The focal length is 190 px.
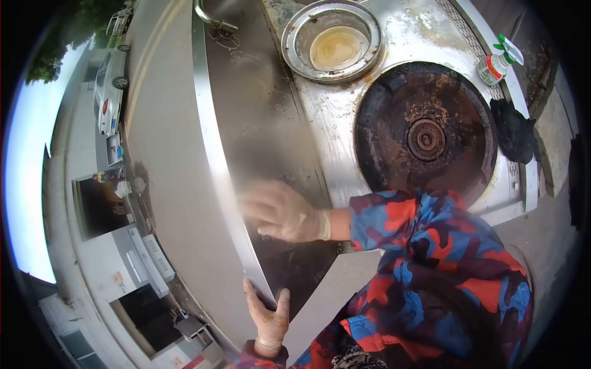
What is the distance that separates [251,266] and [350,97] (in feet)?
1.641

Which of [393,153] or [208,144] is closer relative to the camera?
[208,144]

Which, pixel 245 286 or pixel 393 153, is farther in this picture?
pixel 393 153

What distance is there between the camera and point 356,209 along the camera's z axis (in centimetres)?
32.7

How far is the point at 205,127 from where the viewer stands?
0.294 meters

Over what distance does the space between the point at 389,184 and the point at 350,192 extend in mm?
149

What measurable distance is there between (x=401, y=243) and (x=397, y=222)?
0.049 m

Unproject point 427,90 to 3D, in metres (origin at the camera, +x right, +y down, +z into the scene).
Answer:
(0.353, -0.247, 0.364)

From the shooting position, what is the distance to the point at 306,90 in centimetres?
54.7

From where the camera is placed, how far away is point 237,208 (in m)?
0.283

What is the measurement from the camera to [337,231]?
0.327 m

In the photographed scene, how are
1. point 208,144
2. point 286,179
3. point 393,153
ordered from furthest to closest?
point 393,153, point 286,179, point 208,144

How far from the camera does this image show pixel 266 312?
0.911ft

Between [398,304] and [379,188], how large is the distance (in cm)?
30.2

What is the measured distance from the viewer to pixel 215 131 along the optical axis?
28.2 cm

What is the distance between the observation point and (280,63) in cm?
51.5

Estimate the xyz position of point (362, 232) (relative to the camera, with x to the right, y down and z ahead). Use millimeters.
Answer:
(116, 85, 299)

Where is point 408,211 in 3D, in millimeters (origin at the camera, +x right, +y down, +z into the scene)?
(187, 47, 268)

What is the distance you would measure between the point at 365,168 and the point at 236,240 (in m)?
0.340

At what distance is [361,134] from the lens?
42.6cm

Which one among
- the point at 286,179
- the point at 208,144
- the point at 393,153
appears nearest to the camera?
the point at 208,144

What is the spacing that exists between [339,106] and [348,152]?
14.1 cm
